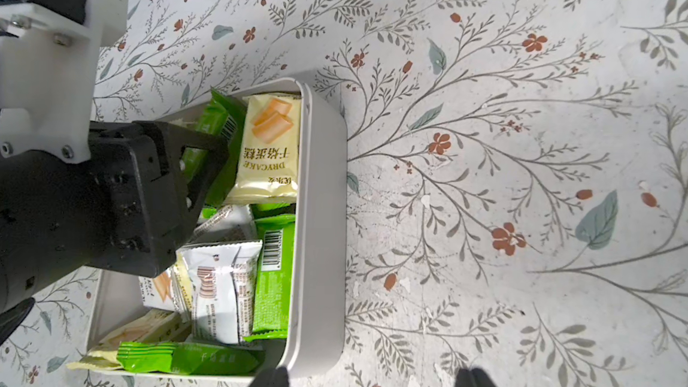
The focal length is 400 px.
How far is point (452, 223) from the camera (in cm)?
26.4
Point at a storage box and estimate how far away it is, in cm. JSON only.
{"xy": [310, 349], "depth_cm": 23.6}
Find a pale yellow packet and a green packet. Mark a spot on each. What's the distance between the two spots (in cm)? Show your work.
Pale yellow packet: pixel (266, 167), depth ≈ 27.5 cm
Green packet: pixel (190, 359), depth ≈ 24.6 cm
Offset in the image plane ≈ 11.5 cm
Depth offset = 27.5 - 24.6 = 2.9 cm
Total distance = √(offset in the image plane² + depth offset²) = √(11.5² + 2.9²) = 11.9 cm
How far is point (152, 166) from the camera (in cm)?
21.5
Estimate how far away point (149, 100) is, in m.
0.470
